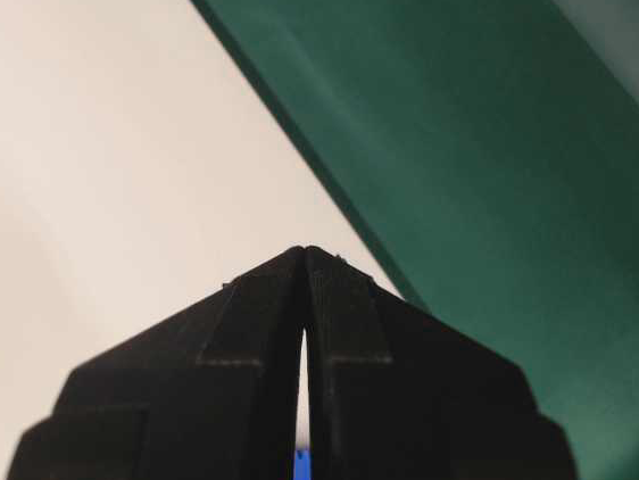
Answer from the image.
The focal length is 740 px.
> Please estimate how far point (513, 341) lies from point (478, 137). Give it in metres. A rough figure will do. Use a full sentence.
The distance of point (513, 341) from point (478, 137) is about 0.10m.
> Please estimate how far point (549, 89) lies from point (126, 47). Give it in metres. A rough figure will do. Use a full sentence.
The distance of point (549, 89) from point (126, 47) is about 0.21m.
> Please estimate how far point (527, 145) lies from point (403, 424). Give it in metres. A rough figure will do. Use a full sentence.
The distance of point (527, 145) from point (403, 424) is about 0.31m.
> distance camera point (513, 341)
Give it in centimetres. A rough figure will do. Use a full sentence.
Point (513, 341) appears at a camera distance of 34cm.
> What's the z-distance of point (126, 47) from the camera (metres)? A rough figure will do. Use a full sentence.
Seen from the camera, point (126, 47) lies at a depth of 0.36m.
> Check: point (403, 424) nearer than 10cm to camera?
Yes.
